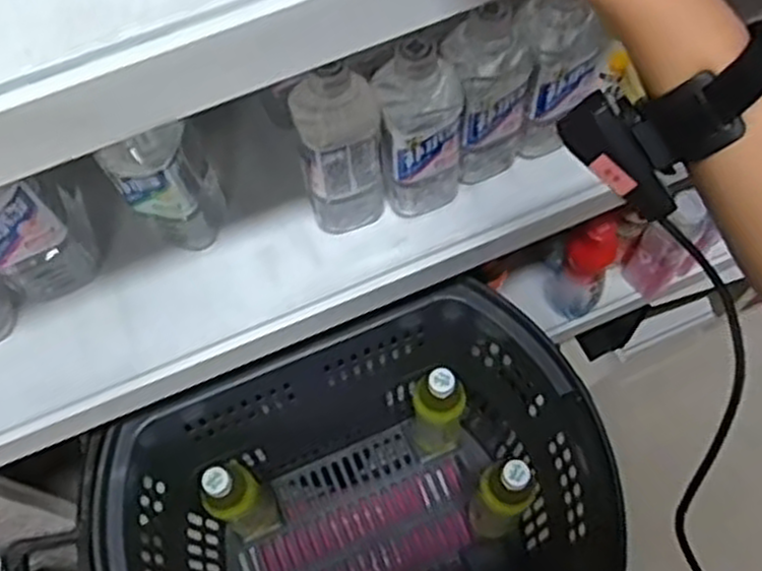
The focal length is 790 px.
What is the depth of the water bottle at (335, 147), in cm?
65.6
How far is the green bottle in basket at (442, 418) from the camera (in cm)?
101.2
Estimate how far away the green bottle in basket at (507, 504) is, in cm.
96.6
